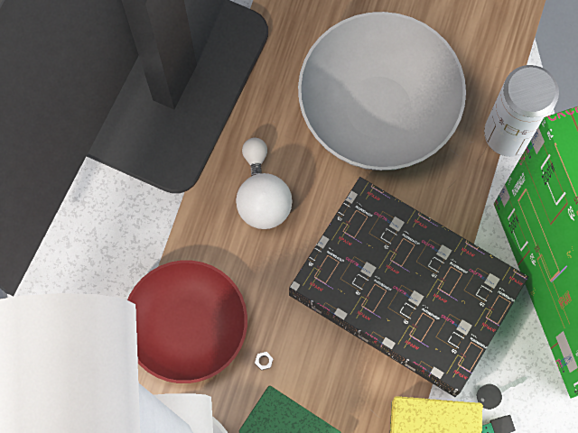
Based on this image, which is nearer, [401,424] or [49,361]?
[49,361]

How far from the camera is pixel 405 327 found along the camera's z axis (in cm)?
124.2

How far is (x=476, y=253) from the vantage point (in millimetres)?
1261

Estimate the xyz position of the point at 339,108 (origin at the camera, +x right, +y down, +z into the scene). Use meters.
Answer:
(0.053, -0.114, 1.340)

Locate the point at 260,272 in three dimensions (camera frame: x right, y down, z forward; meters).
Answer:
(-0.029, 0.058, 1.301)

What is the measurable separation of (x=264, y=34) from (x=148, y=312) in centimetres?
32.1

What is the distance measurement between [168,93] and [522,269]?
1.314 ft

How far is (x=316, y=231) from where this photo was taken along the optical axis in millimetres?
1312

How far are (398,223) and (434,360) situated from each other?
14.1cm

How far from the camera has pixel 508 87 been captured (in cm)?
120.9

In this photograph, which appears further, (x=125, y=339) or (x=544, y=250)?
(x=544, y=250)

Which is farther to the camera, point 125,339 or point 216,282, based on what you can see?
point 216,282

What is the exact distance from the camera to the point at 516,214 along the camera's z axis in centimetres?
124.3

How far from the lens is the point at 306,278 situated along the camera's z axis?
125.5 cm

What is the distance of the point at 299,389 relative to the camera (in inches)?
50.05

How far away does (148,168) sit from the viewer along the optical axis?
1320 mm

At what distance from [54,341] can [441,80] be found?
776 millimetres
